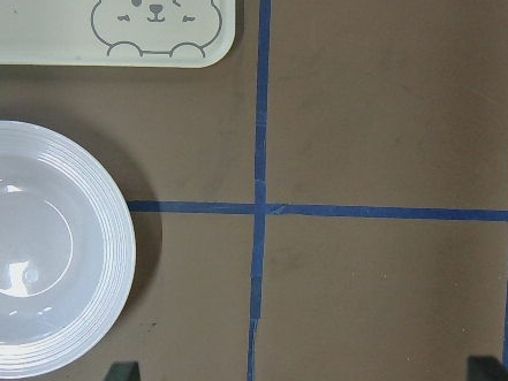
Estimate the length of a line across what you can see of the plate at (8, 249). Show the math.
True size ≈ 22.5 cm
Edge pixels: (12, 122), (12, 378)
Apparent size = 378 − 122 = 256 px
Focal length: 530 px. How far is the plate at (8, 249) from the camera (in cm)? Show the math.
Distance = focal length × true size ÷ apparent size = 530 × 22.5 ÷ 256 = 46.6 cm
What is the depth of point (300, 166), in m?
0.49
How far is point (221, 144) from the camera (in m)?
0.49
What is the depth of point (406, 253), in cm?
49.7
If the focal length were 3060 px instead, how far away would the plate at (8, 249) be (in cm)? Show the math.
Distance = focal length × true size ÷ apparent size = 3060 × 22.5 ÷ 256 = 268.9 cm
